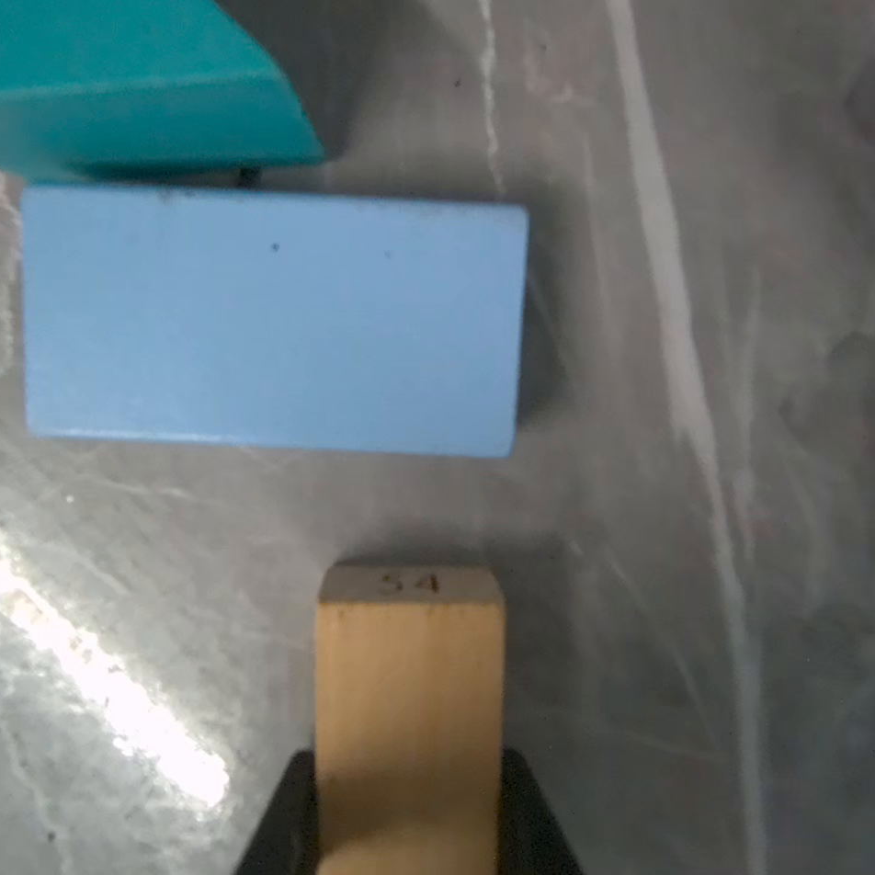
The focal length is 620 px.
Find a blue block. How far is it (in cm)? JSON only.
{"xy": [223, 316], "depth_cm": 7.5}
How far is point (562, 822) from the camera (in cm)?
9.8
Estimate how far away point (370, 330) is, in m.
0.075
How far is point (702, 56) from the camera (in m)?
0.086
